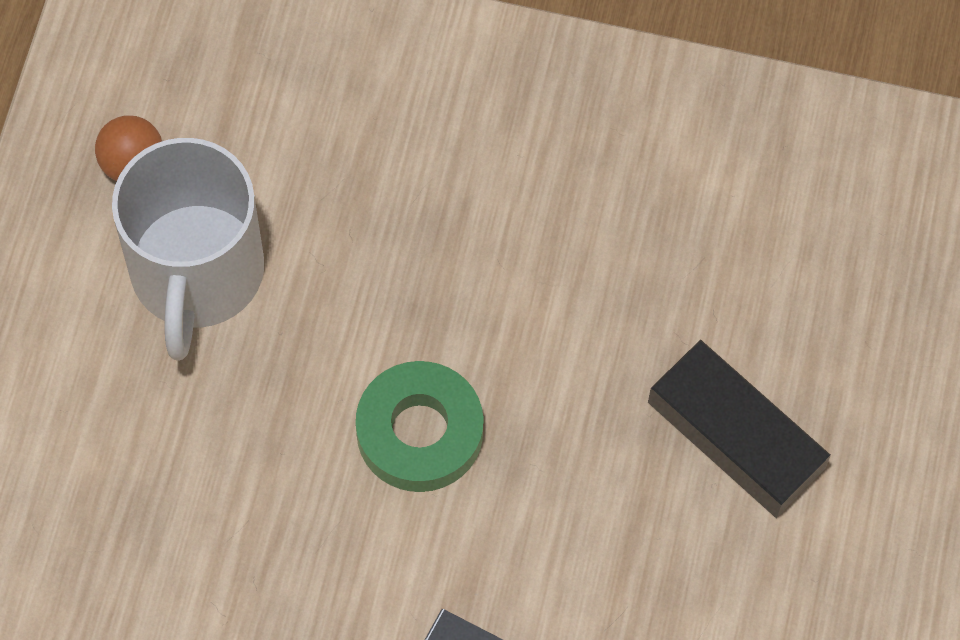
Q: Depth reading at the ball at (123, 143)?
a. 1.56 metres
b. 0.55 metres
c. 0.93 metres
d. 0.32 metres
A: a
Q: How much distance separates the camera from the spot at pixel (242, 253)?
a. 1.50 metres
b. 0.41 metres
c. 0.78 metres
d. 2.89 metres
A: a
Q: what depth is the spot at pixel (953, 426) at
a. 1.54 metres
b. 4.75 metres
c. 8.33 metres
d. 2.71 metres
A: a
